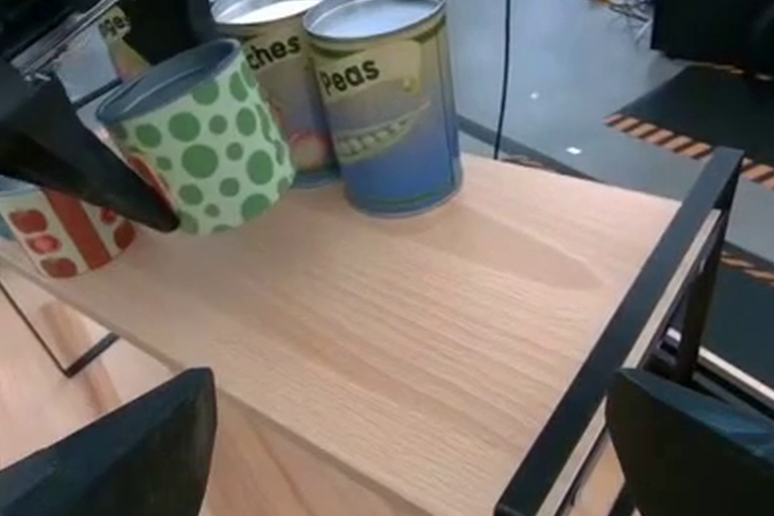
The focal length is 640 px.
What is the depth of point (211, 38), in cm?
29.4
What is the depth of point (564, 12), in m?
2.942
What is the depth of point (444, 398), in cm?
24.8
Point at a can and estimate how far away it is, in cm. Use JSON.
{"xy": [377, 24], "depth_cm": 28.6}
